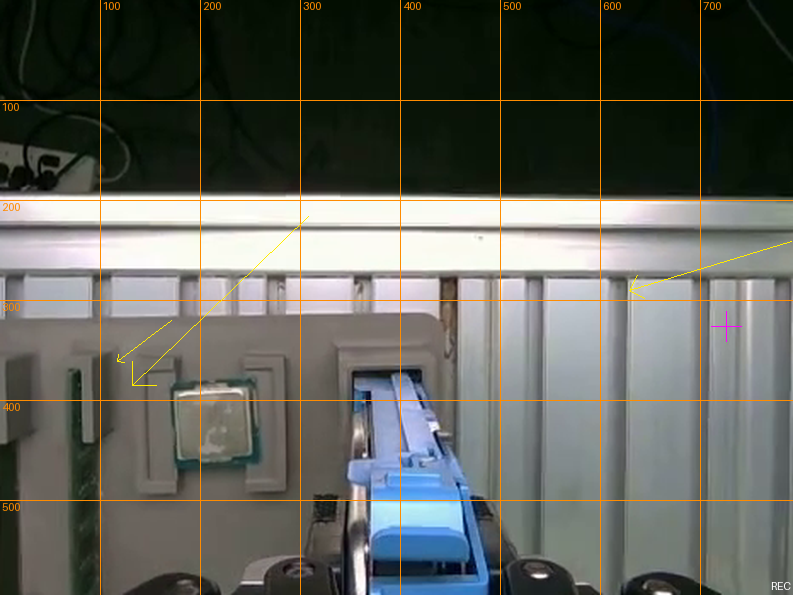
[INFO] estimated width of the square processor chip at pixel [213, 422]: 3.7 centimeters
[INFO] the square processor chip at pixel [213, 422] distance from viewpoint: 28.9 centimeters
